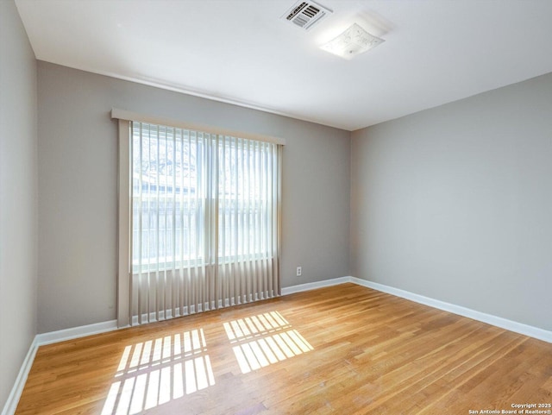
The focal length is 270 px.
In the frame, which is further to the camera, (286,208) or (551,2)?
(286,208)

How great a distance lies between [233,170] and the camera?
3.59 metres

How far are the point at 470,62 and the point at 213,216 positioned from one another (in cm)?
313

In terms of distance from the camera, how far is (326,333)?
285 cm

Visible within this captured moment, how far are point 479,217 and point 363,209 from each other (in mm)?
1714

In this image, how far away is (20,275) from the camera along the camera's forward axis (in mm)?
1990

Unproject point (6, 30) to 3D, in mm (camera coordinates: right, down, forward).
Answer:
(-1672, -1097, 1682)

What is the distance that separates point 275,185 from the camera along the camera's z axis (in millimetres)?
3963

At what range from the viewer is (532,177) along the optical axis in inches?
112

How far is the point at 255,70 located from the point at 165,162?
1421 millimetres

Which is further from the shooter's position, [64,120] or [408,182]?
[408,182]

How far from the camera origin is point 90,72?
2777 millimetres

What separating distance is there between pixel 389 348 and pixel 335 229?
93.2 inches

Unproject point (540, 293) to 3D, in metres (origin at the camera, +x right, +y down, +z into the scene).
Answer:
(2.71, 0.88, 2.78)

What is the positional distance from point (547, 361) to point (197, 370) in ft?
9.74

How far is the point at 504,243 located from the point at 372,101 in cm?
227

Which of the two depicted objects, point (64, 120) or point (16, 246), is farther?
point (64, 120)

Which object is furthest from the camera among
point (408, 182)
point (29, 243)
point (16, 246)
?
point (408, 182)

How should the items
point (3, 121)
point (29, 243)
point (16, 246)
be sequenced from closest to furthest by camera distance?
point (3, 121) → point (16, 246) → point (29, 243)

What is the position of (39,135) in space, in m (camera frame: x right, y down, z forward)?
(-2.23, -0.68, 2.55)

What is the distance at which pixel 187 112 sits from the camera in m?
3.30

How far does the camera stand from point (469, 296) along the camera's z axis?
10.9ft

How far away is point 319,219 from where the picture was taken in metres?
4.51
